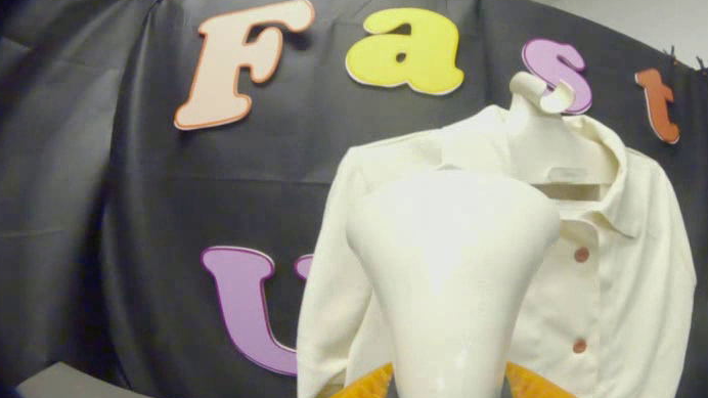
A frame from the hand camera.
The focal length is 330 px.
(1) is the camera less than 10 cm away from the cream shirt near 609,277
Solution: No
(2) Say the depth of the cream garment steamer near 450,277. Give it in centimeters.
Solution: ~10.9 cm
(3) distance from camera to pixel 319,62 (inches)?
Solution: ~23.0 in
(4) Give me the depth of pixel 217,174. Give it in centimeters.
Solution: ~56.0 cm
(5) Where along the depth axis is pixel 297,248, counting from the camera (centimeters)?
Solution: ~55.9 cm
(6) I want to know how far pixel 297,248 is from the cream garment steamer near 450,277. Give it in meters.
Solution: ~0.472 m
